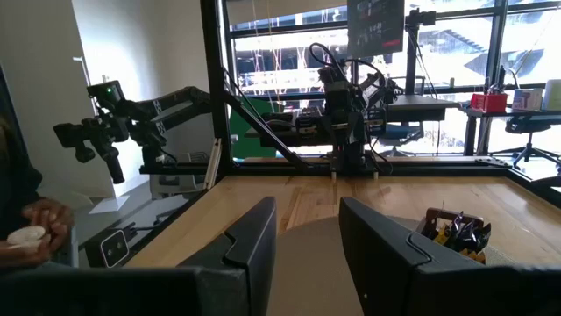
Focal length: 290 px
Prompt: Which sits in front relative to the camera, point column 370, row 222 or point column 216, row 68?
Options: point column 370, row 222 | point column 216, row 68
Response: point column 370, row 222

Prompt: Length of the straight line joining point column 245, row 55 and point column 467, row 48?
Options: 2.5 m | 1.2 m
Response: 2.5 m

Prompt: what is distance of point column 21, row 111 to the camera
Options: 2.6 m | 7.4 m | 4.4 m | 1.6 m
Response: 2.6 m

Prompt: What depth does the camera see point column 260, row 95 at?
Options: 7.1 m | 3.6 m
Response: 3.6 m

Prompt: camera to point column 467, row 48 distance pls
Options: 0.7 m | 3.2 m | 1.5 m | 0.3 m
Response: 3.2 m

